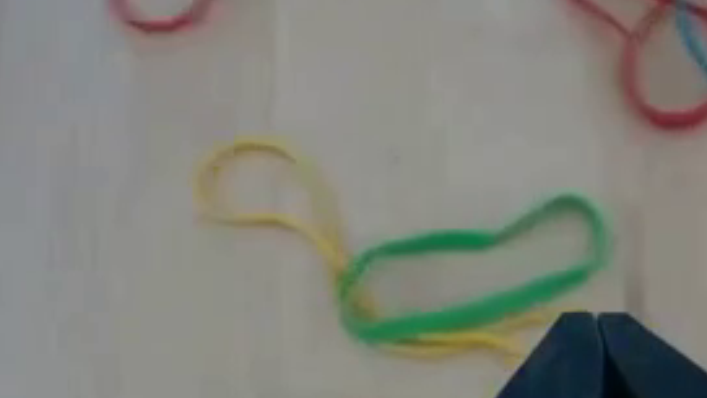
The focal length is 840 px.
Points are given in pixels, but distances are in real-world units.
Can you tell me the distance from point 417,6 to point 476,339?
106 millimetres

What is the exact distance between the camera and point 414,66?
0.255m

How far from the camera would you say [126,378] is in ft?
0.797

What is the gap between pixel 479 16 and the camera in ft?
0.839

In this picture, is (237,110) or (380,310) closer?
(380,310)

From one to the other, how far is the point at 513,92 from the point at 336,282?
0.247ft

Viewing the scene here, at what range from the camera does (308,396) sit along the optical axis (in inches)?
9.00

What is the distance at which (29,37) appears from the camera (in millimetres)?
291

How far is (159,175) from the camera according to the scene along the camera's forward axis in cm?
26.2

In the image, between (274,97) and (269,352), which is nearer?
(269,352)

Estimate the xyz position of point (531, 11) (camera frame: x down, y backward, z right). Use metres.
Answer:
(-0.057, -0.252, 0.055)

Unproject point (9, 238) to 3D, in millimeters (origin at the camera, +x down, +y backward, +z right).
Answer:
(12, -267, -100)

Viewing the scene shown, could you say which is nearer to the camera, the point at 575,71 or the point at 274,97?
the point at 575,71

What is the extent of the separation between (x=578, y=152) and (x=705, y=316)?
58 millimetres

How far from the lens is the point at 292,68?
0.868ft

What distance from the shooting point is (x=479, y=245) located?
23.1 centimetres

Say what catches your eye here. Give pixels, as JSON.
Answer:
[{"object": "green band", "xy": [471, 279]}]

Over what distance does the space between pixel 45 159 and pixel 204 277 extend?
0.217ft
